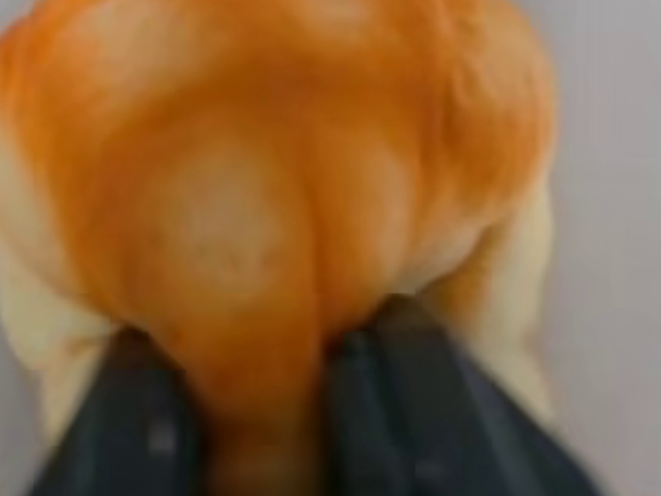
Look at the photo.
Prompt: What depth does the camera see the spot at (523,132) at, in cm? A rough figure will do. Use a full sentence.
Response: The spot at (523,132) lies at roughly 9 cm from the camera.

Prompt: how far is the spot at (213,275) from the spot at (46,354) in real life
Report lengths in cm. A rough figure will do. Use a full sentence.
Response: A string stretched from the spot at (46,354) to the spot at (213,275) would measure 3 cm.

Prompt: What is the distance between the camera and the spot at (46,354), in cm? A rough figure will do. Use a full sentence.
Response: The spot at (46,354) appears at a camera distance of 9 cm.

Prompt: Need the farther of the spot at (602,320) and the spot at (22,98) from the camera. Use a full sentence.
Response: Out of the spot at (602,320) and the spot at (22,98), the one further from the camera is the spot at (602,320).

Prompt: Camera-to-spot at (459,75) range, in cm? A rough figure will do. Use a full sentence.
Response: The camera is separated from the spot at (459,75) by 9 cm.

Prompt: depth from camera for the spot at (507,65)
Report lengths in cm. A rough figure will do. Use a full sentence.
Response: Relative to the camera, the spot at (507,65) sits at a depth of 9 cm.

